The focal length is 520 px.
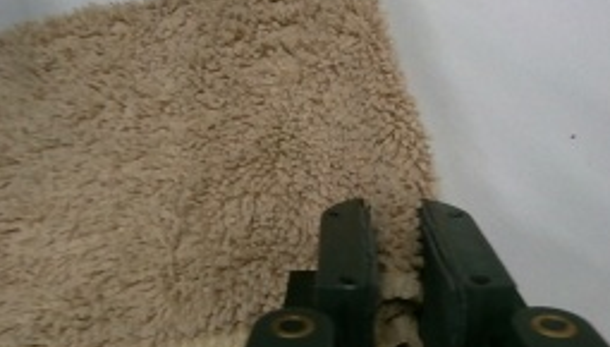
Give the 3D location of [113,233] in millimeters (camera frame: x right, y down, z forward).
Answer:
(-45, 14, 126)

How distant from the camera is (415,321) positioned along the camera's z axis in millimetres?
92

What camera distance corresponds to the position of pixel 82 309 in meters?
0.110

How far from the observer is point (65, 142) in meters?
0.154

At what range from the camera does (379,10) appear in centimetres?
13.8

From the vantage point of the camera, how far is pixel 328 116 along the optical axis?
122 millimetres

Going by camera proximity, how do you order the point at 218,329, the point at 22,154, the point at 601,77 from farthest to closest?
the point at 22,154 > the point at 601,77 > the point at 218,329

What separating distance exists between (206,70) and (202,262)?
0.064 m

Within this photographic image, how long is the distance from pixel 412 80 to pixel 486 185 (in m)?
0.040

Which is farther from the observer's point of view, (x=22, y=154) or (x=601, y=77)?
(x=22, y=154)

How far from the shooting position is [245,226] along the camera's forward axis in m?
0.111

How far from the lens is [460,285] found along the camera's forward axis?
2.85 inches

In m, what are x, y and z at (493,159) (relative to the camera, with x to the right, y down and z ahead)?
(0.047, -0.004, 0.127)

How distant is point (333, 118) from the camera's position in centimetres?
12.1

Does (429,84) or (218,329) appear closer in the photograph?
(218,329)

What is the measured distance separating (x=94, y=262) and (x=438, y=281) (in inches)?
3.16

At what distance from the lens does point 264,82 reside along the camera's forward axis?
0.454ft

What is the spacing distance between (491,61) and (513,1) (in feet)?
0.076

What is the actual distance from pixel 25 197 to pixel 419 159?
0.105m

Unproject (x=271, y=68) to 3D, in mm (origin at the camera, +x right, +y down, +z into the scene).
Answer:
(-8, -28, 141)

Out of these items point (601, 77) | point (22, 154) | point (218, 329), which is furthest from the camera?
point (22, 154)

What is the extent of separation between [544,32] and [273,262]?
0.100 m

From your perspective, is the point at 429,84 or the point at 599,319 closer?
the point at 599,319
